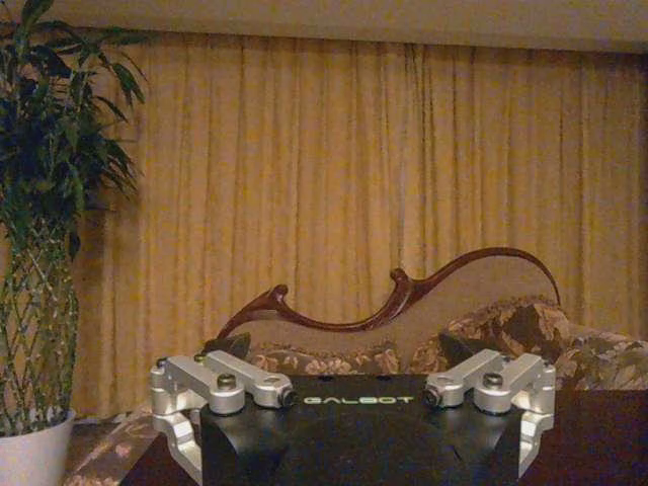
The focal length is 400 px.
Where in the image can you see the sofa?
(506, 339)

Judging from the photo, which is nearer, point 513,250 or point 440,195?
point 513,250

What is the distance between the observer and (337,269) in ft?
7.974

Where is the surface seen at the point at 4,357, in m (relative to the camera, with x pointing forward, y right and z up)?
(1.646, -1.337, -0.460)

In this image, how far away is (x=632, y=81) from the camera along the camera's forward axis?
2.588 m

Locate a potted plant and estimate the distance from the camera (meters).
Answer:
(41, 254), 1.647 meters

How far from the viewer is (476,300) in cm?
182.9

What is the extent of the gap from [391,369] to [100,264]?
5.755 feet

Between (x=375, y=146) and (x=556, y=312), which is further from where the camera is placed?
(x=375, y=146)

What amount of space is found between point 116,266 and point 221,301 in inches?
24.86

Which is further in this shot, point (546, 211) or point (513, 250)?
point (546, 211)

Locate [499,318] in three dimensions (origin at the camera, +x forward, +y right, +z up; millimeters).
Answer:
(1659, 727, -296)

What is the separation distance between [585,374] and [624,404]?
2.494 feet

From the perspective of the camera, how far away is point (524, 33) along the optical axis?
227.3cm

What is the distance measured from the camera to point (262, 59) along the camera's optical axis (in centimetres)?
240.0

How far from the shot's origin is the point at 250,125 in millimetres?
2386

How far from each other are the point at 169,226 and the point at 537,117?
2.391 metres

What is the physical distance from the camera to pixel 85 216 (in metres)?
2.216

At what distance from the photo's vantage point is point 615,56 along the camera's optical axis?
101.99 inches
